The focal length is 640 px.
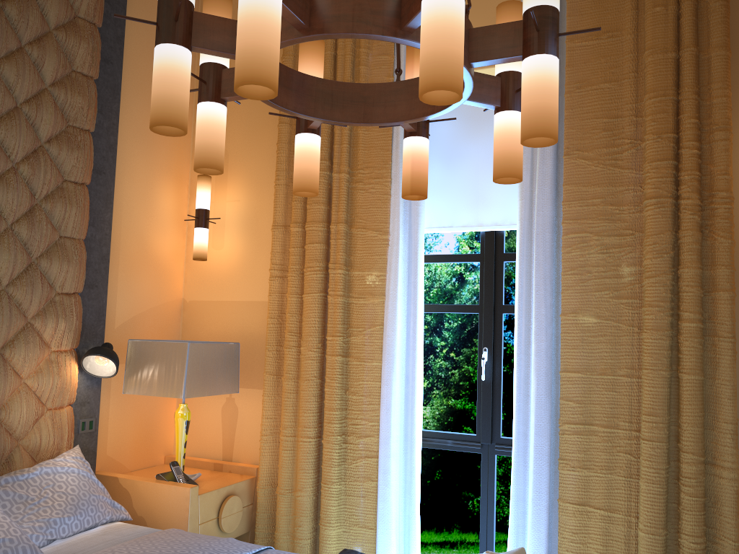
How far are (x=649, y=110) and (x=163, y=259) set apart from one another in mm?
2916

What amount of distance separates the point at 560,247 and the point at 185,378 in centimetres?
205

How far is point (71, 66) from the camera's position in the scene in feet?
11.0

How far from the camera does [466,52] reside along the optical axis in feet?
5.17

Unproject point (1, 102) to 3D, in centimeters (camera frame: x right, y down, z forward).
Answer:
(-169, -87, 295)

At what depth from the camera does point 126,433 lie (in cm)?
379

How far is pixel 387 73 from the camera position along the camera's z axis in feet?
11.9

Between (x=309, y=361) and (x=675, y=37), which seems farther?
(x=309, y=361)

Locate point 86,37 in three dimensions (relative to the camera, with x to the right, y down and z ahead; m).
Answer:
(-1.50, -1.34, 3.38)

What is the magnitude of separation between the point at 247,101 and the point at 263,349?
1.63 metres

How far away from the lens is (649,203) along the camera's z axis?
2970 millimetres

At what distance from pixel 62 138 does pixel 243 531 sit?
2.37 metres

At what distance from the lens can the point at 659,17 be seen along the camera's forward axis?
9.92ft

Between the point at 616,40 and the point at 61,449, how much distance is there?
3451 mm

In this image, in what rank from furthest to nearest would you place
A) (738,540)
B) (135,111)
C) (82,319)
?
(135,111), (82,319), (738,540)

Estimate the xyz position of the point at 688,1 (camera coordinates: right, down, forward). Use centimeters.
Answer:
(149, -135, 299)

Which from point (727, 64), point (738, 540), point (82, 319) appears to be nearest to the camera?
point (738, 540)

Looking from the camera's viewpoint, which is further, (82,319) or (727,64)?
(82,319)

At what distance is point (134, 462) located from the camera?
3850 mm

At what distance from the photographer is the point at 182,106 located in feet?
4.97

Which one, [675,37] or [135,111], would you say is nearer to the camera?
[675,37]

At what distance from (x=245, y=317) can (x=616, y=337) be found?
2200 millimetres

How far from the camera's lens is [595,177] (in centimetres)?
313
